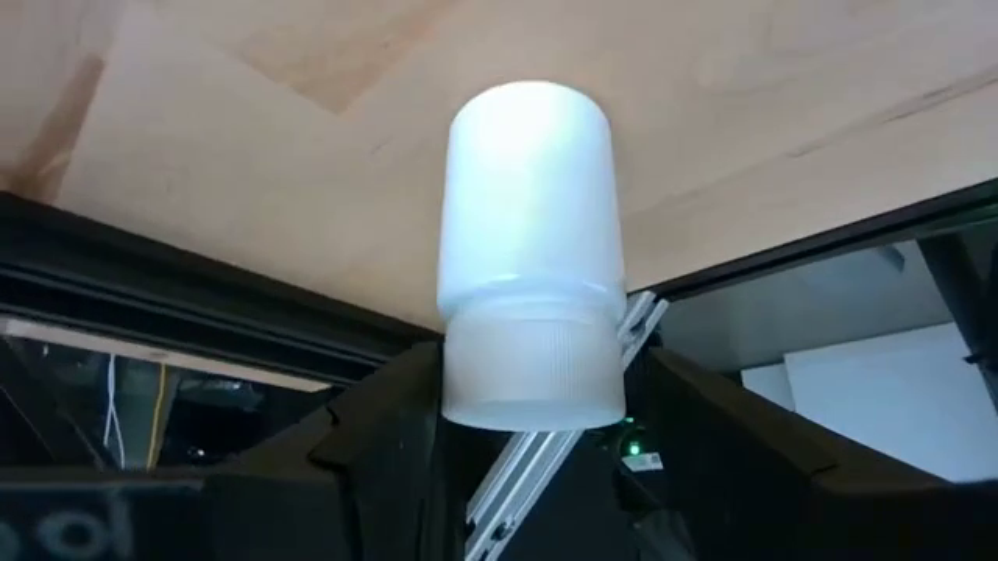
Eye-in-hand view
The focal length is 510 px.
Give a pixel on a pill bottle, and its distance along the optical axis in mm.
x=530, y=256, 97 millimetres
